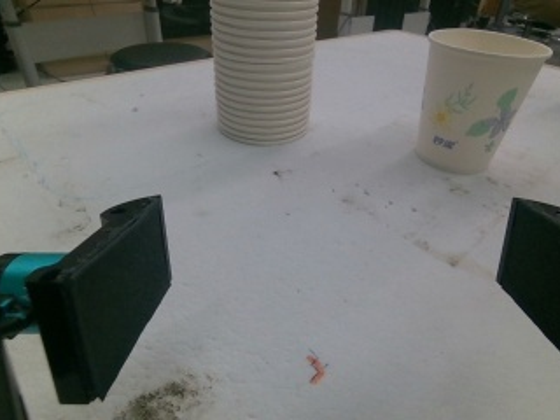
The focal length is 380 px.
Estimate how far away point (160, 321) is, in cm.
14.2
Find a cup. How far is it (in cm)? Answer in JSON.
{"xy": [485, 63], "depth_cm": 21.2}
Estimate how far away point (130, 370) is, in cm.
12.5
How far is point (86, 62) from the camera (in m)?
1.746
